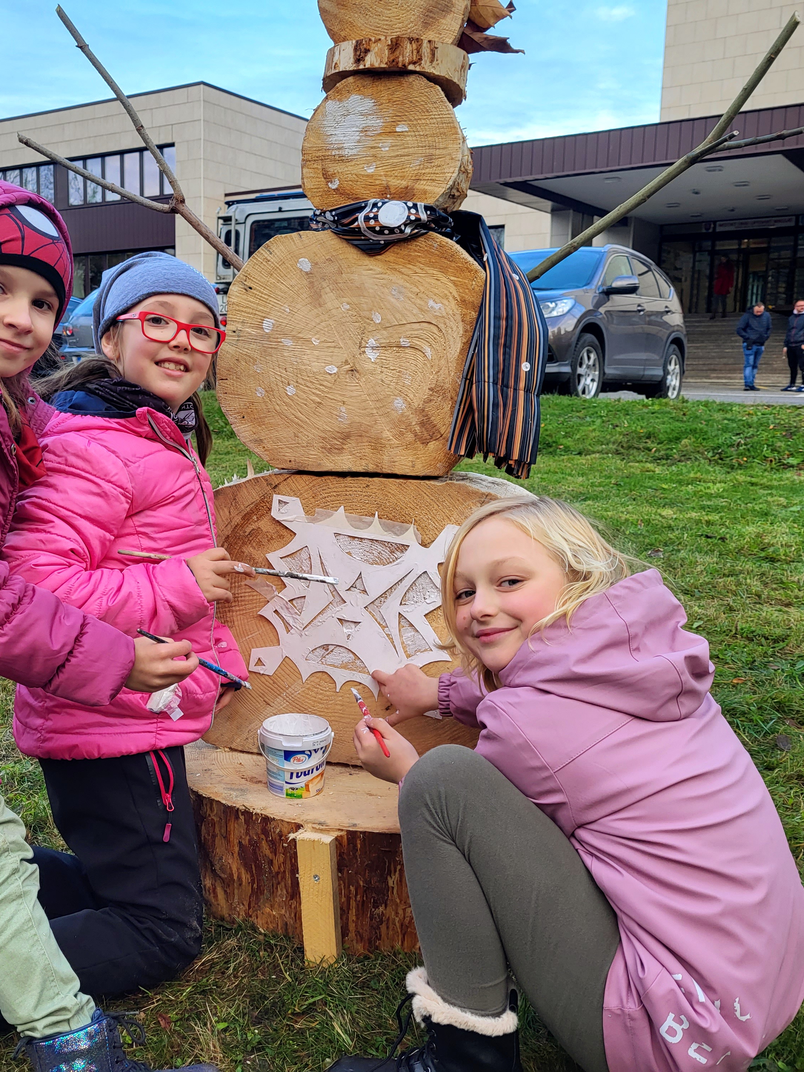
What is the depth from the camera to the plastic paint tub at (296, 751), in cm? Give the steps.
Edges: (295, 713), (295, 798)
Physical span across the line of sight ≈ 18.3 cm
Span in pixels = 798 − 713 = 85 px
Focal length ≈ 1030 px
Depth = focal length × physical span ÷ span in pixels = 1030 × 18.3 ÷ 85 = 221.8 cm
